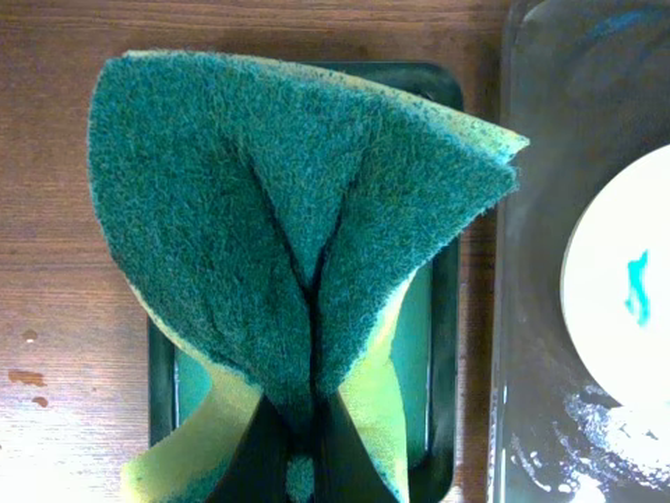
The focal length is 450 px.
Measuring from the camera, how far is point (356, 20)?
30.8 cm

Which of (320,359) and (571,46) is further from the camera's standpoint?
(571,46)

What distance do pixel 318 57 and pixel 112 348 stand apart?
0.246 m

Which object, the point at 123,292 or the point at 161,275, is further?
the point at 123,292

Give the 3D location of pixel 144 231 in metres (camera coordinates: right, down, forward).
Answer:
(-0.033, -0.004, 0.077)

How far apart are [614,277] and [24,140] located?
416mm

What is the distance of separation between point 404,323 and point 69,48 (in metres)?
0.296

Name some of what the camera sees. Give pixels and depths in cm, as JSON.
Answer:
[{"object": "folded green-and-yellow sponge", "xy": [292, 210], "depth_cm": 8.0}, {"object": "small green tray", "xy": [444, 348], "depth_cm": 29.5}, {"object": "dark tray", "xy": [543, 210], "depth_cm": 31.9}]

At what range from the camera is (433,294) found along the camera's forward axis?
308 millimetres

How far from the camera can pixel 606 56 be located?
318mm

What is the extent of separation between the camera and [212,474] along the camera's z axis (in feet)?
0.326

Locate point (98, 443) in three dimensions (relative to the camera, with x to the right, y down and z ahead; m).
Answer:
(-0.167, 0.136, 0.307)

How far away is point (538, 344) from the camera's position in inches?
12.67

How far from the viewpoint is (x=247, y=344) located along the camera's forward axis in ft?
0.261

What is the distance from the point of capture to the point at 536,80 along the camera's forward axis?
31.6 cm

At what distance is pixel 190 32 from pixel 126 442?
0.944ft

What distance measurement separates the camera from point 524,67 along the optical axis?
0.315 m

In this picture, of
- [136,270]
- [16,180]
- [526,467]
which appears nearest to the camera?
[136,270]
